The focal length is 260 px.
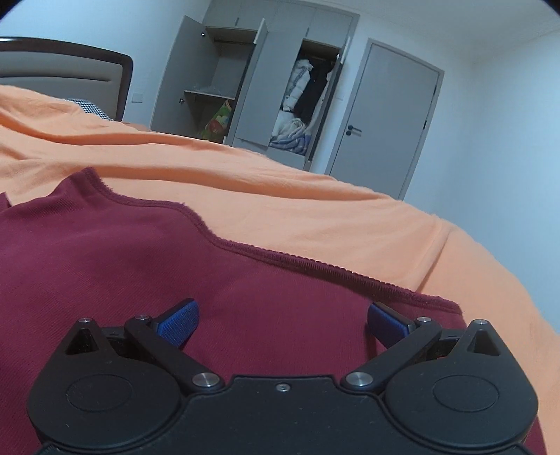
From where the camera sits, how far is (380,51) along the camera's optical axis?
2100 millimetres

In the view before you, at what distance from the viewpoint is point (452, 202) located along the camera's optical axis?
2.15 metres

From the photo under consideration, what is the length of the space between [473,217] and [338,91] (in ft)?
5.91

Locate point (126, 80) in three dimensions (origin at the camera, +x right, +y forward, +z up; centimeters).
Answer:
(-127.0, 152.8, 129.7)

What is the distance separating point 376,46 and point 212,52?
2.09 meters

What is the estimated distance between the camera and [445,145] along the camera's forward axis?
2323 millimetres

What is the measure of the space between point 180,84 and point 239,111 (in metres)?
0.90

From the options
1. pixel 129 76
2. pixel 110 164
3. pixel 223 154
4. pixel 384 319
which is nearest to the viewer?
pixel 384 319

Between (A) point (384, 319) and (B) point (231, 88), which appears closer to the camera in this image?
(A) point (384, 319)

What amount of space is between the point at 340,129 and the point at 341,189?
2300 millimetres

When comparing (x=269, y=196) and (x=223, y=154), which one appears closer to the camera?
(x=269, y=196)

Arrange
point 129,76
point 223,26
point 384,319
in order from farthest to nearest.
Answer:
point 223,26 → point 129,76 → point 384,319

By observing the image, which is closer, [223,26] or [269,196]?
[269,196]

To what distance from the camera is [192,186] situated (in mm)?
335

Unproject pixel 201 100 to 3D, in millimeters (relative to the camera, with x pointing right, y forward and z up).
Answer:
(-1109, 3062, 1914)

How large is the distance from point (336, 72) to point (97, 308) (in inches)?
106.51

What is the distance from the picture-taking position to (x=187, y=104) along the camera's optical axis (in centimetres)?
284.1

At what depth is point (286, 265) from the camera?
0.17 m

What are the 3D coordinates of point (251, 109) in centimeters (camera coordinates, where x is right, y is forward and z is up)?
(-34.6, 257.1, 143.0)

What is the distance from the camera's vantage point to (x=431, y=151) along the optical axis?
2.39 meters

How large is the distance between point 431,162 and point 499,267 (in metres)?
2.49

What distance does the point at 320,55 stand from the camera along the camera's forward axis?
7.955 feet

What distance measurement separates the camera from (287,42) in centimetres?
220.8
